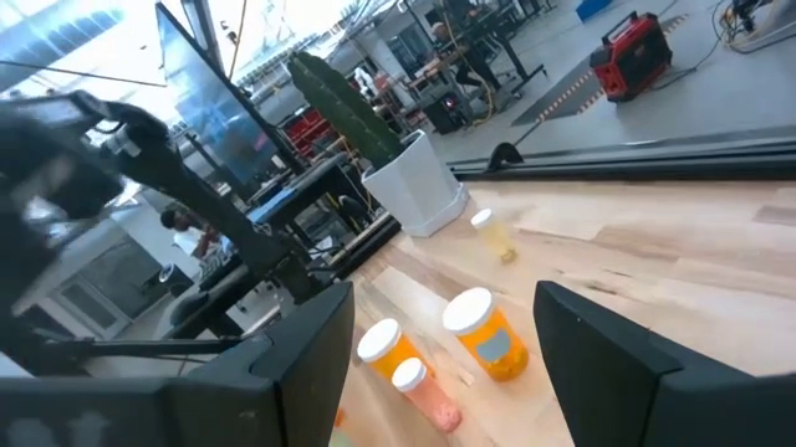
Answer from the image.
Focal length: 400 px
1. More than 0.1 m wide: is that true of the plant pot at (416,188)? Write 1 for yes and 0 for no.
1
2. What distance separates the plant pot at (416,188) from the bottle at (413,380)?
About 39.8 cm.
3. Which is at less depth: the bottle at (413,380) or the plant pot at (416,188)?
The bottle.
